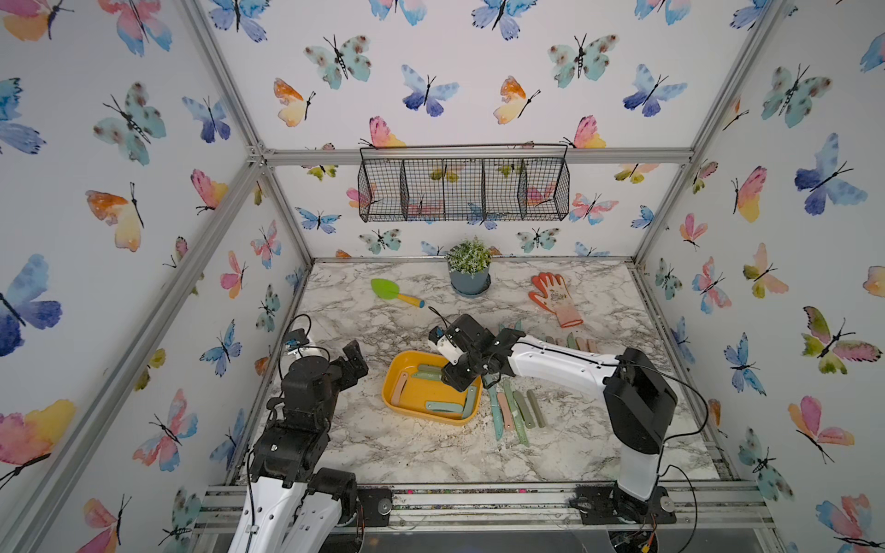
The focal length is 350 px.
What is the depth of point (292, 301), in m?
1.180
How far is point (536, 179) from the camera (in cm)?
98.8
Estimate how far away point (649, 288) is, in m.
1.211
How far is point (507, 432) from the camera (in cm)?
86.2
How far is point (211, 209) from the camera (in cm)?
80.2
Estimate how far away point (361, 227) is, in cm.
118.3
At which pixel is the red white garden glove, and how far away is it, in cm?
(553, 293), 111.3 cm
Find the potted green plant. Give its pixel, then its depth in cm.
(469, 261), 101.0 cm
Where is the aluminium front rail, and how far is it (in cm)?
(416, 508), 76.5 cm
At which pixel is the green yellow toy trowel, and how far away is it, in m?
(386, 289), 1.159 m
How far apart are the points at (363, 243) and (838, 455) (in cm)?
126.3
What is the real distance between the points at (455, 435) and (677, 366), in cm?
66.4
